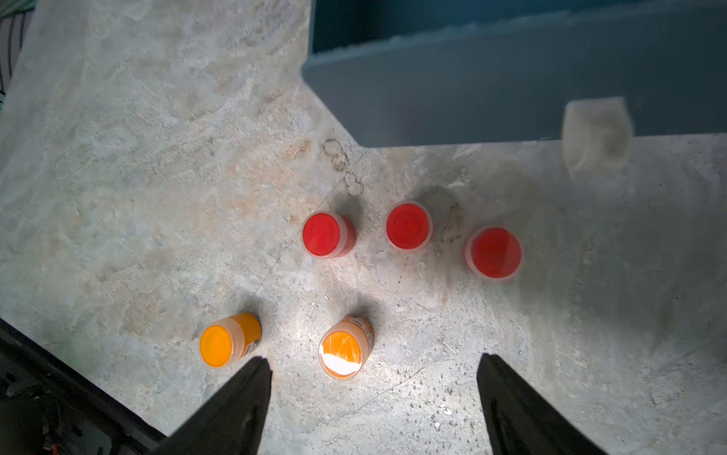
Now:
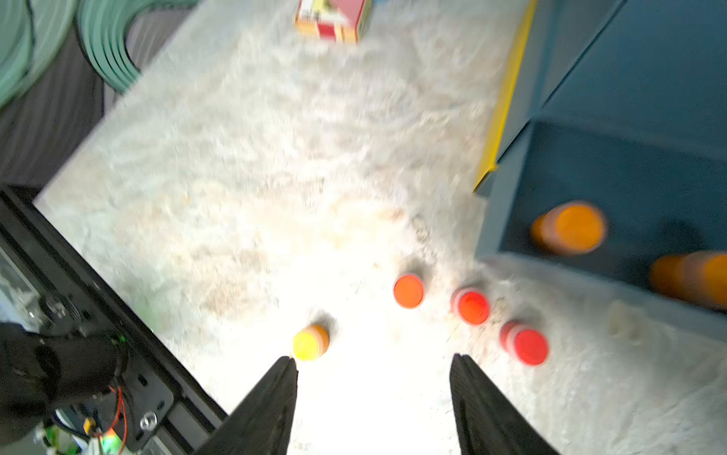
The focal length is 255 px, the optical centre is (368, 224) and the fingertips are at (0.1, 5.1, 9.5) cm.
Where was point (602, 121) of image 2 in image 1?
out of view
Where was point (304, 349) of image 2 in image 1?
[214, 352]
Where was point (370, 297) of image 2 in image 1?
[296, 259]
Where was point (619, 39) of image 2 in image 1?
out of view
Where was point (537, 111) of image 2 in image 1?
out of view
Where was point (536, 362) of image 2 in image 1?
[512, 269]
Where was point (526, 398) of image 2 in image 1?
[517, 323]
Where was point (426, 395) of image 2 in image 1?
[387, 357]
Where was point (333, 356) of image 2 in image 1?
[266, 345]
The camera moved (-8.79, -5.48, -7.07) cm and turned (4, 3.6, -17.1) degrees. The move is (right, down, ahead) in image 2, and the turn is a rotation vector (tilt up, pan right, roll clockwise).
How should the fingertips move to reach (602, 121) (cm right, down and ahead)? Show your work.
Match in image 1: out of view, so can't triangulate
Depth by eye ≈ 14.5 cm
Right of the camera ≈ 13.3 cm
Down from the camera ≈ -5.5 cm
Offset = (right, down, depth) - fingertips = (13.3, -5.5, 14.5) - (0.1, 5.1, 9.5) = (13.2, -10.6, 5.0) cm
Between the fingers? no
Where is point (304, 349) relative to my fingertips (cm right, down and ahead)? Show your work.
Match in image 1: (214, 352)
Lens distortion: small
Corrected for the turn = (214, 352) rotated by (-4, -3.6, 17.1) degrees = (149, 323)
Parallax in x = 149 - 304 = -155 px
Pixels from centre = 149 - 368 = -219 px
Depth = (focal length · move right - pixels from centre · move ahead) / parallax = (255 · (-8.79) - (-219) · (-7.07)) / (-155) = (-2241.45 - 1548.33) / (-155) = -3789.78 / (-155) = 24.5 cm
Right of the camera ≈ -6.2 cm
Down from the camera ≈ 11.2 cm
Offset = (right, down, depth) - fingertips = (-6.2, 11.2, 24.5) - (0.1, 5.1, 9.5) = (-6.3, 6.1, 15.0) cm
Between the fingers? no
